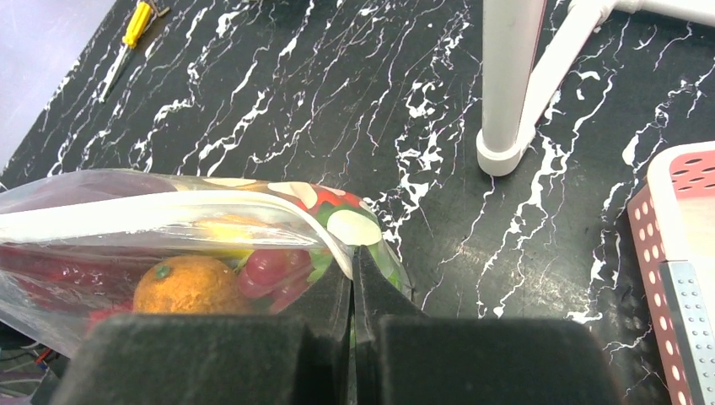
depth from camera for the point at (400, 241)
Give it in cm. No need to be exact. That's 33 centimeters.
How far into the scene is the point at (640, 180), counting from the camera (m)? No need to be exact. Estimated at 0.28 meters.
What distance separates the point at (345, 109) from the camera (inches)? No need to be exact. Depth: 15 inches.
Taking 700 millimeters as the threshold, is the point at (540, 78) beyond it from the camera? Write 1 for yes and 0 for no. 0
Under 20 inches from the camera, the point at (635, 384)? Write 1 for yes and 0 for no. 1
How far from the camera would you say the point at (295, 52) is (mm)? Estimated at 437 millimeters.
